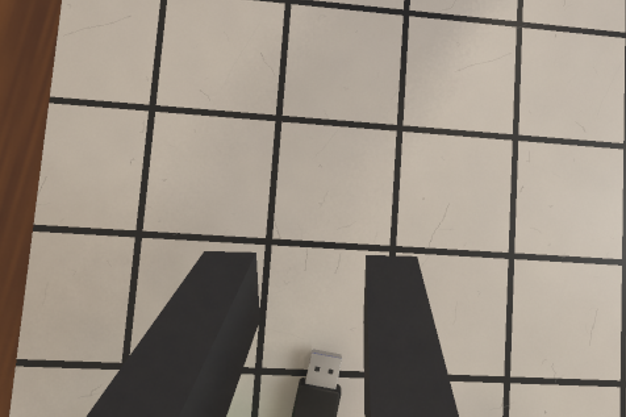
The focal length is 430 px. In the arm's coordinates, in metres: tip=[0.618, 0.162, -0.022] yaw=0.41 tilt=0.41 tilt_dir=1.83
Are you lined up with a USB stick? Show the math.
USB stick: pixel (320, 387)
Going straight down, the gripper lands at: (317, 257)
Gap right in the image ≈ 0.003 m
Gap up in the image ≈ -0.048 m
Image right, in the arm's axes = (cos(yaw), sin(yaw)) = (cos(0.41), sin(0.41)) = (0.917, 0.399)
Image up, in the arm's axes = (-sin(yaw), cos(yaw)) = (-0.399, 0.917)
Move = gap right · image right + gap up · image up = 0.003 · (0.917, 0.399) + (-0.048) · (-0.399, 0.917) = (0.022, -0.043) m
New position = tip + move = (0.618, 0.162) + (0.022, -0.043) = (0.640, 0.119) m
Distance to move = √(0.022² + (-0.043)²) = 0.048 m
Lined up (within 0.02 m)? 0.048 ≥ 0.02, so no
